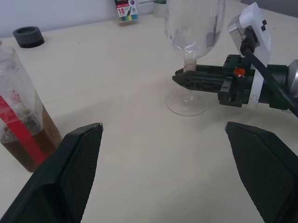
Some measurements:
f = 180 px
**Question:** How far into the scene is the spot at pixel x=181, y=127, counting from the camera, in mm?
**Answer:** 260 mm.

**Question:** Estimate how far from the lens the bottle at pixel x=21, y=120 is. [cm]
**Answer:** 16.5 cm.

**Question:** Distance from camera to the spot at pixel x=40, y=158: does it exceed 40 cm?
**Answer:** No.

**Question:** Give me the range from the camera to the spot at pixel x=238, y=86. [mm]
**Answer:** 215 mm.

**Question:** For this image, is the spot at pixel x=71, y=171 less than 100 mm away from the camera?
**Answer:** Yes.

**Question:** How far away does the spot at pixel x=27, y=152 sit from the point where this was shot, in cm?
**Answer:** 18.8 cm.

